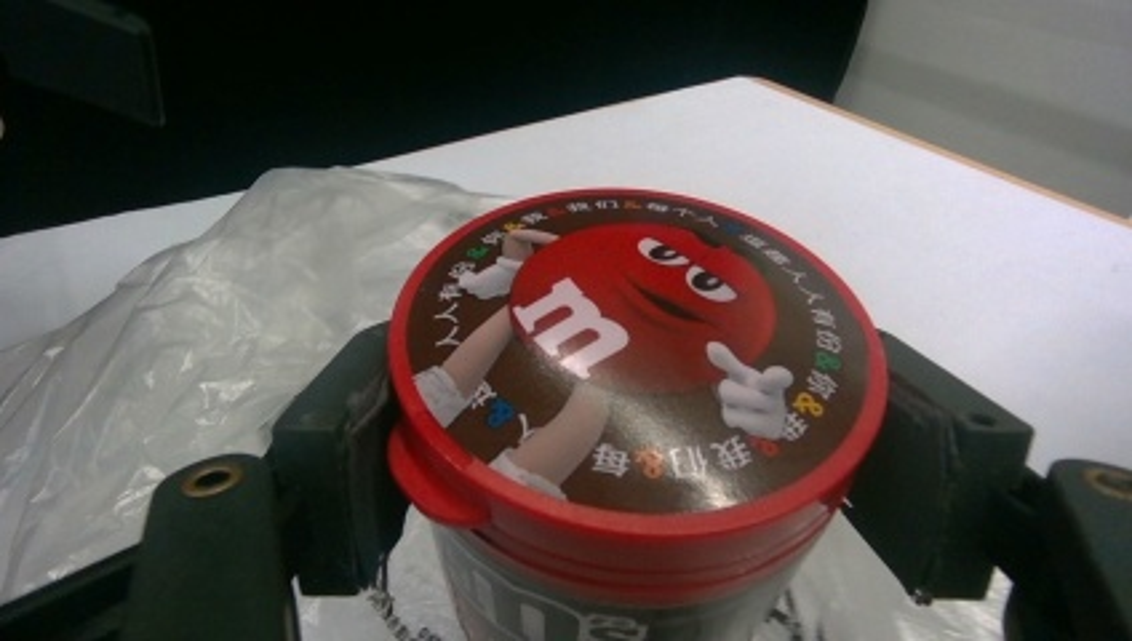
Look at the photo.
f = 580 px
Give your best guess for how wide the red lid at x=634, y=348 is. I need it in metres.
0.05 metres.

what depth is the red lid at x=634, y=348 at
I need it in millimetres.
61 millimetres.

